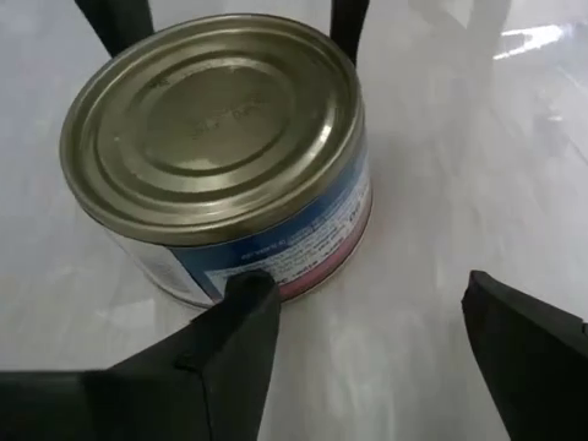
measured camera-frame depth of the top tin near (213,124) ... 93 millimetres
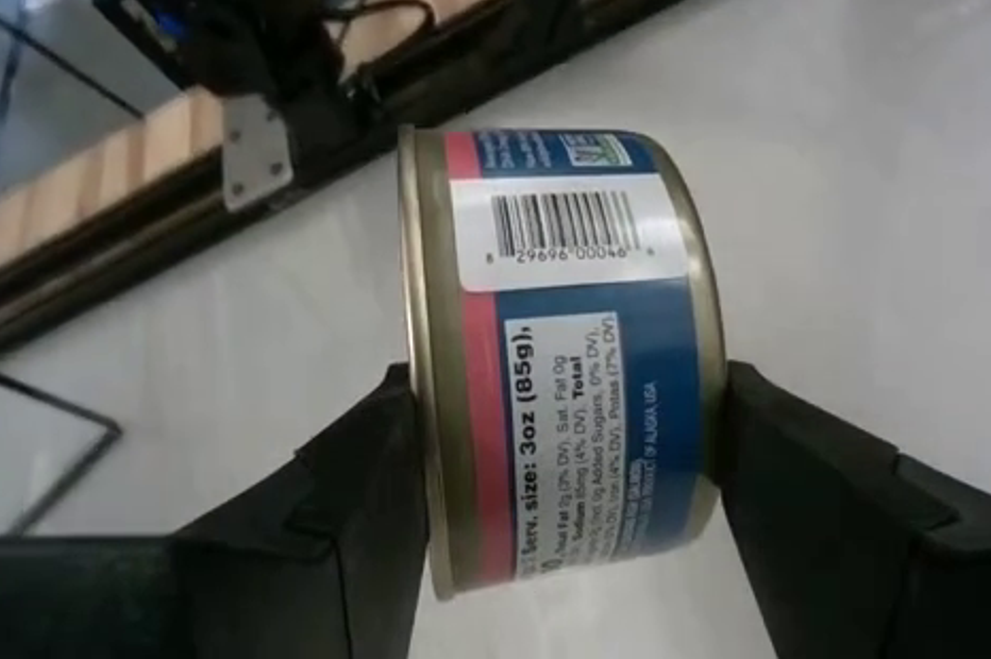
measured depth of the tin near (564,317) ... 88 millimetres
